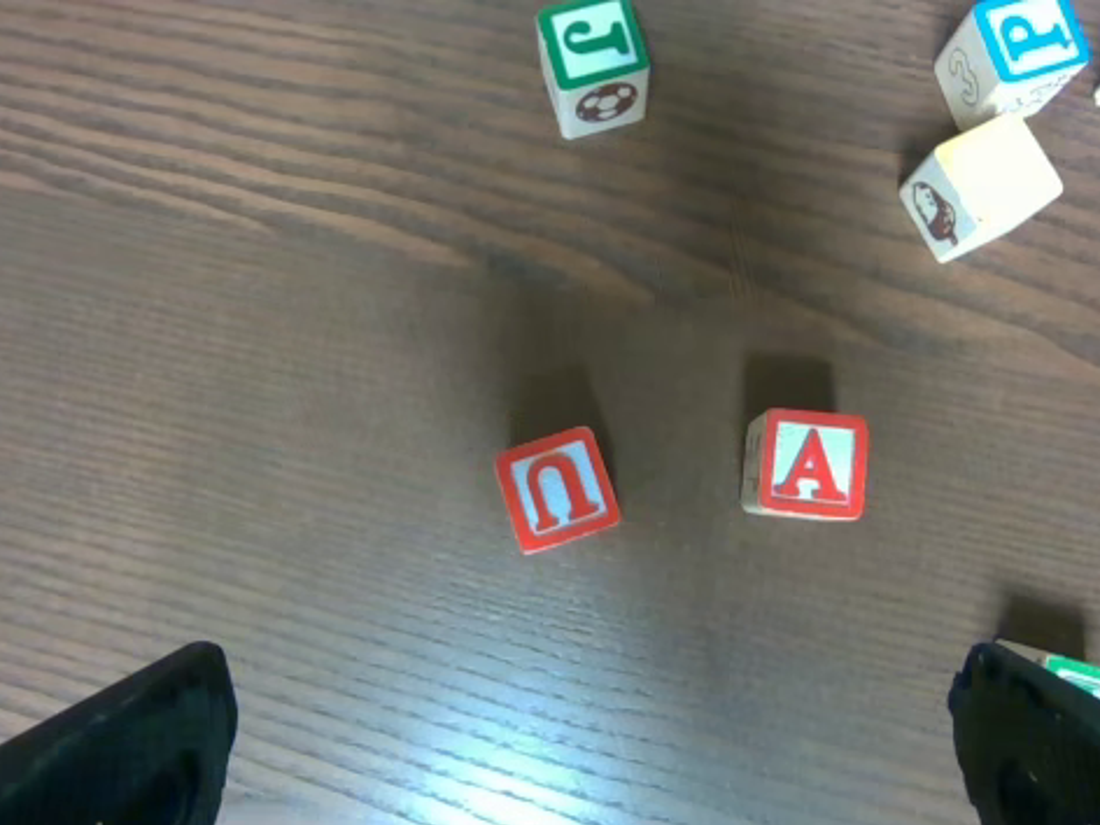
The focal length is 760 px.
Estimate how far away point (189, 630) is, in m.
0.244
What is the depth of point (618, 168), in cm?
26.3
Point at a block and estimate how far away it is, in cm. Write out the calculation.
Pixel: (593, 50)
Edge pixels: (546, 77), (646, 52)
Size in pixels = √((646 - 546)² + (77 - 52)²) = 103 px
Real size ≈ 3.2 cm
Distance = focal length × real size / size in pixels = 760 × 3.2 / 103 = 23.6 cm
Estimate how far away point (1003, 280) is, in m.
0.255
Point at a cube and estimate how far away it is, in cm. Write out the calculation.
Pixel: (982, 185)
Edge pixels: (952, 141), (1005, 231)
Size in pixels = √((1005 - 952)² + (231 - 141)²) = 104 px
Real size ≈ 3.2 cm
Distance = focal length × real size / size in pixels = 760 × 3.2 / 104 = 23.4 cm
